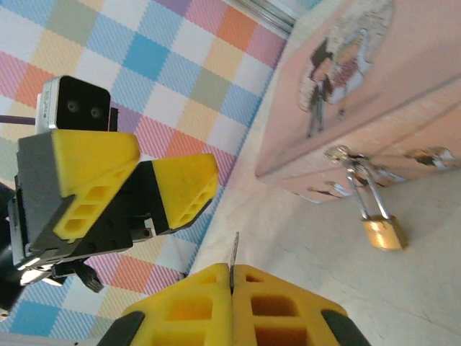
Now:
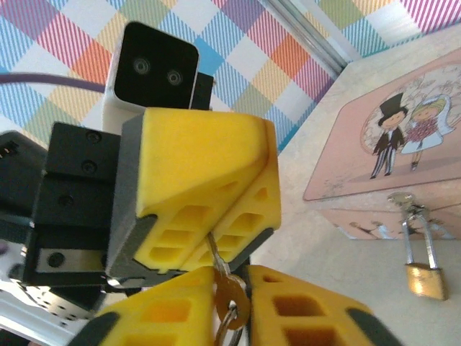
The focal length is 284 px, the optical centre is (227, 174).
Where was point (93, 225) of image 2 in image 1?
moved
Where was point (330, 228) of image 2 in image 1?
[298, 197]
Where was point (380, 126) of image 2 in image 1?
[312, 79]
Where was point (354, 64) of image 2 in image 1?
[302, 19]
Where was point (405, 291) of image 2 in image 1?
[370, 247]
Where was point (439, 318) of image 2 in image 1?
[402, 269]
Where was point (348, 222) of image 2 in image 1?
[304, 188]
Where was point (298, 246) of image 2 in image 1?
[274, 223]
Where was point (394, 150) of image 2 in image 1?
[324, 101]
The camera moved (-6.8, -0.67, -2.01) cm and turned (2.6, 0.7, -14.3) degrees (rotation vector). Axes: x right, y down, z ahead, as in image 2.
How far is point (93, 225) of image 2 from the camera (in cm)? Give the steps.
In image 1: it moved, so can't triangulate
Estimated depth ≈ 11.8 cm
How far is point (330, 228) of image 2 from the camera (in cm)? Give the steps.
In image 1: (298, 197)
Lens distortion: small
Corrected for the turn = (298, 197) rotated by (-2.6, -0.7, 14.3) degrees = (285, 226)
Parallax in x = 285 − 330 = -45 px
Pixels from centre = 285 − 227 = 58 px
Depth = (focal length × move right − pixels from centre × move ahead) ÷ parallax = (284 × (-6.8) − 58 × (-2.01)) ÷ (-45) = (-1931.2 − (-116.58)) ÷ (-45) = -1814.62 ÷ (-45) = 40.3 cm
